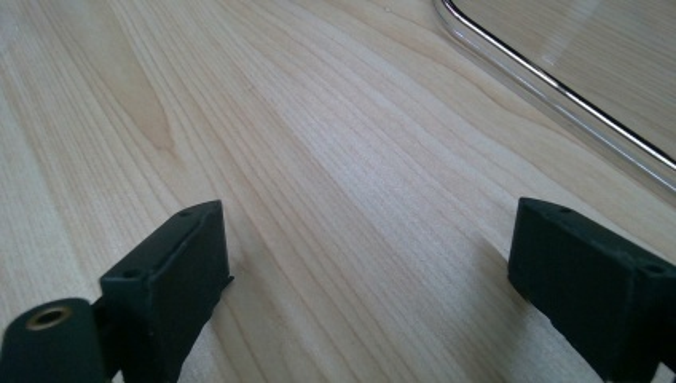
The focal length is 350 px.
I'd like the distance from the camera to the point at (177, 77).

approx. 13.9 cm

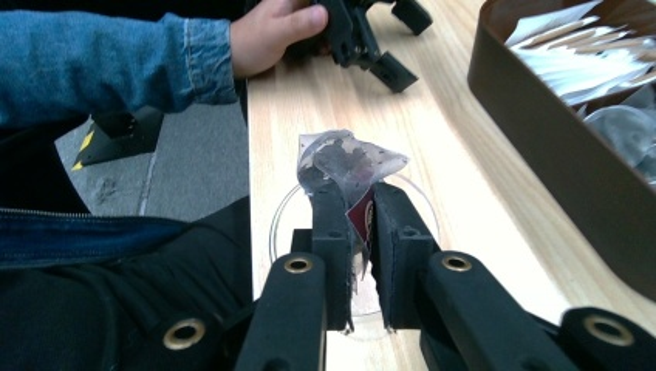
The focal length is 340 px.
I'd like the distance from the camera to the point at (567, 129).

approx. 19.9 cm

